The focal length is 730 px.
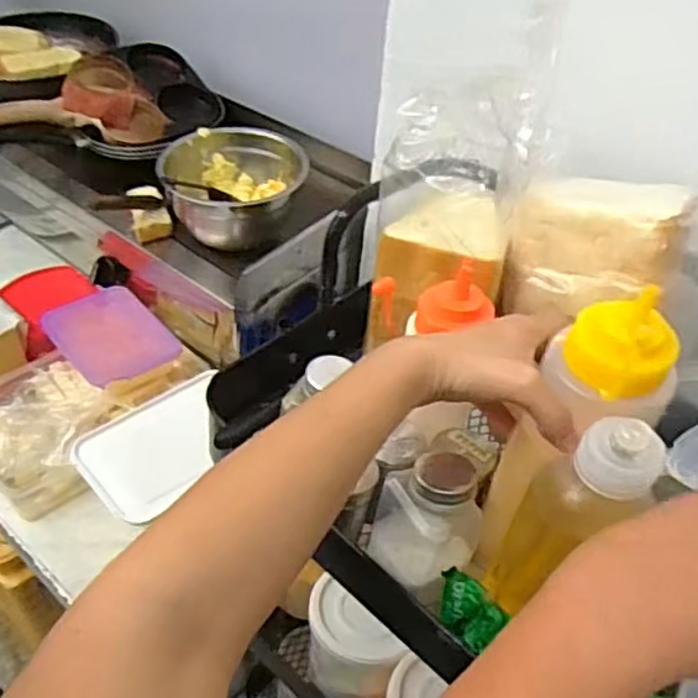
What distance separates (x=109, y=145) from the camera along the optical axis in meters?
0.99

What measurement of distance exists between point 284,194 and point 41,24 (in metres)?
0.62

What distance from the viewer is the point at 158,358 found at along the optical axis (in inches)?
33.26

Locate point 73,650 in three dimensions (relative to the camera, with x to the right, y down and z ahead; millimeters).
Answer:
(-94, 103, 233)

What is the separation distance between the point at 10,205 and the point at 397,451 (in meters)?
0.83

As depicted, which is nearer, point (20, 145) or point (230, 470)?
point (230, 470)

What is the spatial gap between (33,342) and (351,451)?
0.65 metres

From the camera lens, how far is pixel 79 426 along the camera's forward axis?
78.3 centimetres

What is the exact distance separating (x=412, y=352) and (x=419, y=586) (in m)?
0.18

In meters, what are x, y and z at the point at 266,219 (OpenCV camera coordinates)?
(-0.100, -0.148, 0.874)

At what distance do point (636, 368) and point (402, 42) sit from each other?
48.3cm

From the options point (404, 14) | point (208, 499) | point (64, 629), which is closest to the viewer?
point (64, 629)

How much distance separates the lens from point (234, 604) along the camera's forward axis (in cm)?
29.3

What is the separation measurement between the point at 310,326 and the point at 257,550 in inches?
14.89

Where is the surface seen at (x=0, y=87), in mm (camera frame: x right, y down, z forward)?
(-523, -386, 1100)

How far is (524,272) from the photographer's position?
0.56 meters

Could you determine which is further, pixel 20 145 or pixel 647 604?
pixel 20 145

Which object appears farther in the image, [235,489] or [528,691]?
[235,489]

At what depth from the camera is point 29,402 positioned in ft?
2.80

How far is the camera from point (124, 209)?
89.9 centimetres

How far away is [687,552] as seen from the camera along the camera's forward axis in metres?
0.30

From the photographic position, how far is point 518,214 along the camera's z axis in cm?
54.7

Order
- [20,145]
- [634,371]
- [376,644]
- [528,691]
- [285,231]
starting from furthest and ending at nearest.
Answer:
[20,145] → [285,231] → [376,644] → [634,371] → [528,691]
